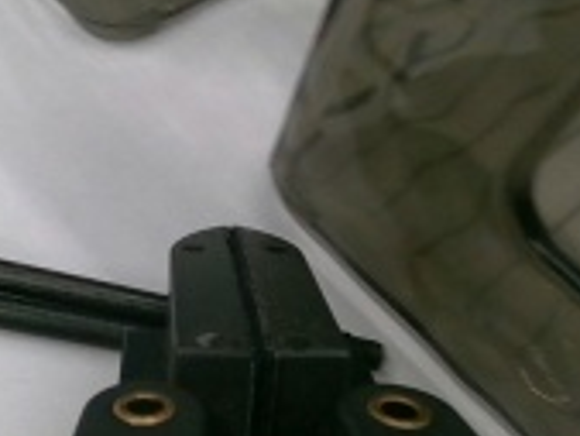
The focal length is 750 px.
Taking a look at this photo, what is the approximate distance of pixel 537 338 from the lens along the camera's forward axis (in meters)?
0.100

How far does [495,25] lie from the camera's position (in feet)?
0.271

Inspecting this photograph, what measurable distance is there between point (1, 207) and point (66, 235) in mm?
12

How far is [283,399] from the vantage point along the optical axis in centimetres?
7.1

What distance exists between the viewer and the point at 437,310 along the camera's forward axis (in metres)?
0.112

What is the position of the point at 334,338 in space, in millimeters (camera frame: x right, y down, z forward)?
(4, 12, 75)

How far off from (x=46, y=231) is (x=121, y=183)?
16 millimetres

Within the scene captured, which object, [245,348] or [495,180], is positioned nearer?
[245,348]

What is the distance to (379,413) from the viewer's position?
69 mm

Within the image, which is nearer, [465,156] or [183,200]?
[465,156]

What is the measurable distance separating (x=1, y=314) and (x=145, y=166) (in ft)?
0.119

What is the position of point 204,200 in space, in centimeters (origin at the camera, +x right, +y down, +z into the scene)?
(-1.5, -0.3, 12.5)

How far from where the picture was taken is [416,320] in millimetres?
117

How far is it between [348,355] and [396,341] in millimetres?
46

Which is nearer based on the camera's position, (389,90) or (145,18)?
(389,90)

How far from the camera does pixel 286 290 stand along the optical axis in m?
0.084

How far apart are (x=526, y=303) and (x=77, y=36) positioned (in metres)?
0.093

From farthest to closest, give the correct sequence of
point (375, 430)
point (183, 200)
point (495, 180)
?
point (183, 200), point (495, 180), point (375, 430)

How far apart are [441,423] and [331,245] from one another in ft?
0.189

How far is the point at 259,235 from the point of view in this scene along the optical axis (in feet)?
0.354

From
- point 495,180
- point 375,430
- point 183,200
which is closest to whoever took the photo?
point 375,430

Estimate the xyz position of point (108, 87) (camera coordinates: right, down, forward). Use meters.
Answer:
(-0.033, -0.024, 0.134)

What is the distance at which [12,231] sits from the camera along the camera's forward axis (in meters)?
0.113
